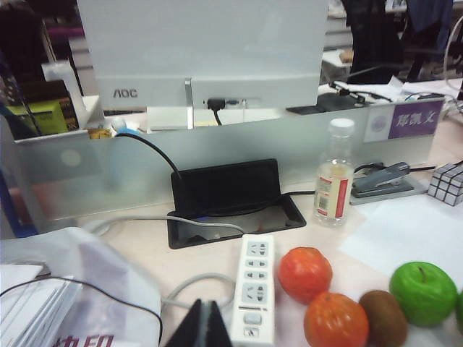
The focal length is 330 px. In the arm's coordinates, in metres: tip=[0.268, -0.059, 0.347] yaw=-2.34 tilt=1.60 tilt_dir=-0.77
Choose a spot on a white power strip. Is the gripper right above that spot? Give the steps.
White power strip: at (253, 323)
Where the gripper would land: below the image
Offset right in the image ≈ 0.003 m
Offset up in the image ≈ 0.217 m
Image right, in the arm's axes = (cos(yaw), sin(yaw)) = (cos(-2.34), sin(-2.34)) = (-0.696, -0.718)
Image up, in the arm's axes = (-sin(yaw), cos(yaw)) = (0.718, -0.696)
Move = offset right * image right + offset up * image up = 0.003 * (-0.696, -0.718) + 0.217 * (0.718, -0.696) = (0.154, -0.153) m
New position = tip + move = (0.268, -0.059) + (0.154, -0.153) = (0.422, -0.212) m
Length of the move = sqrt(0.154^2 + (-0.153)^2) = 0.217 m
Lined up (within 0.02 m)? 0.217 >= 0.02, so no
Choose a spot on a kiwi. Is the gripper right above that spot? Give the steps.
Kiwi: at (386, 317)
Where the gripper would land: below the image
Offset right in the image ≈ 0.164 m
Offset up in the image ≈ 0.209 m
Image right, in the arm's axes = (cos(yaw), sin(yaw)) = (cos(-2.34), sin(-2.34)) = (-0.696, -0.718)
Image up, in the arm's axes = (-sin(yaw), cos(yaw)) = (0.718, -0.696)
Move = offset right * image right + offset up * image up = 0.164 * (-0.696, -0.718) + 0.209 * (0.718, -0.696) = (0.036, -0.263) m
New position = tip + move = (0.268, -0.059) + (0.036, -0.263) = (0.304, -0.322) m
Length of the move = sqrt(0.036^2 + (-0.263)^2) = 0.265 m
Lined up (within 0.02 m)? 0.265 >= 0.02, so no
